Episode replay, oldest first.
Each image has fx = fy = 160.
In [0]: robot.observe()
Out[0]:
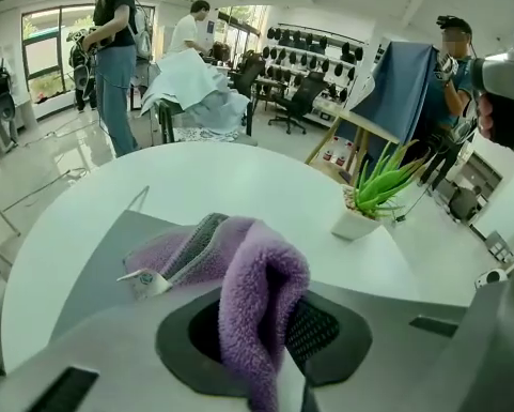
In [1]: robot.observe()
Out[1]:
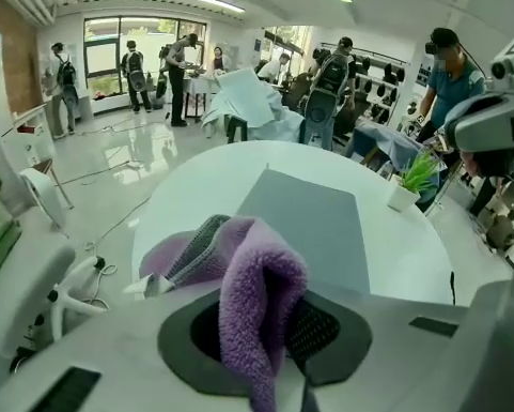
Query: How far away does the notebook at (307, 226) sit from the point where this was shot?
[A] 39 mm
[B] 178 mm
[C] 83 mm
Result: [B]
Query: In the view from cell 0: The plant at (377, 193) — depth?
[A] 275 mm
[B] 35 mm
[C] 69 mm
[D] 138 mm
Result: [D]
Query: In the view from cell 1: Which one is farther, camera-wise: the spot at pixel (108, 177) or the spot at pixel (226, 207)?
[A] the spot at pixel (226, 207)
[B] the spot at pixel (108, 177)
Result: [B]
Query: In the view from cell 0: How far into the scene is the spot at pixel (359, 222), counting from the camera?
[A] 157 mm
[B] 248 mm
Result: [A]
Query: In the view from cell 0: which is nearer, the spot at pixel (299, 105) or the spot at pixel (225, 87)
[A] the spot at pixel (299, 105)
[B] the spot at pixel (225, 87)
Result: [B]
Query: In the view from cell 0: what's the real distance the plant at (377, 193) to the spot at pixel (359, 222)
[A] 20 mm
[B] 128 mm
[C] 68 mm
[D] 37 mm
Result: [D]
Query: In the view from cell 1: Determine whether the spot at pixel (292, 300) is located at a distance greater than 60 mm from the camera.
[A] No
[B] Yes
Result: [B]
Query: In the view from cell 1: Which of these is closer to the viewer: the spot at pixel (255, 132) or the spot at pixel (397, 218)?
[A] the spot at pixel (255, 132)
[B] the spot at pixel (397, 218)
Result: [B]
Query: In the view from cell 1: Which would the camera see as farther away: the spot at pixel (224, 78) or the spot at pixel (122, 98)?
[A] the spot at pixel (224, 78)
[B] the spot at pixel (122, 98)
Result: [B]
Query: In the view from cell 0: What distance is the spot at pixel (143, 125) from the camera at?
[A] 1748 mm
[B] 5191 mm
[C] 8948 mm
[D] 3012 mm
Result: [A]
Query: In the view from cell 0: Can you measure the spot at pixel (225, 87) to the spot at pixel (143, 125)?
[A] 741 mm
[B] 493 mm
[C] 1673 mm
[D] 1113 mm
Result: [C]
